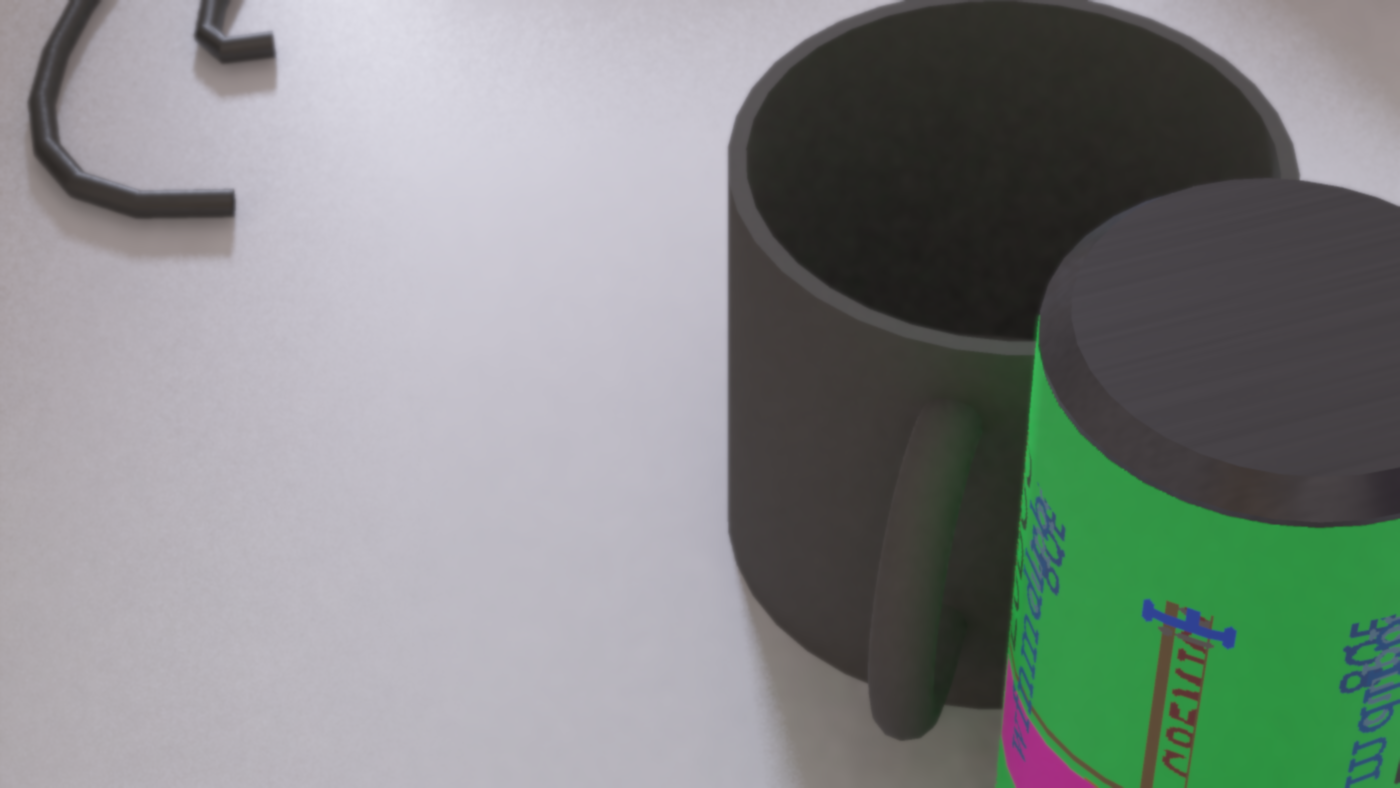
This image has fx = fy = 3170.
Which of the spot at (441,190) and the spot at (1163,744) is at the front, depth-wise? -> The spot at (1163,744).
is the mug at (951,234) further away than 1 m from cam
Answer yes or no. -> No.
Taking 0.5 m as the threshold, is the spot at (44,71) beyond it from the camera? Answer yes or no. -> Yes.
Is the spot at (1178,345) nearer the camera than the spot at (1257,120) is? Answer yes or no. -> Yes.
